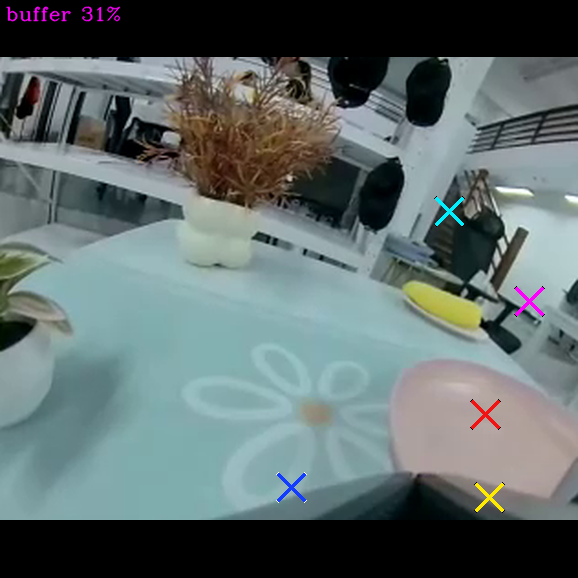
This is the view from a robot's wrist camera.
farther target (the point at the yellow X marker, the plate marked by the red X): the plate marked by the red X
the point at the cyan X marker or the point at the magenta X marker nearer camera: the point at the magenta X marker
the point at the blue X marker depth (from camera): 12.0 cm
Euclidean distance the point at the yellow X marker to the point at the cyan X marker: 522.4 cm
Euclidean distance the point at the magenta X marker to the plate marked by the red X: 478.5 cm
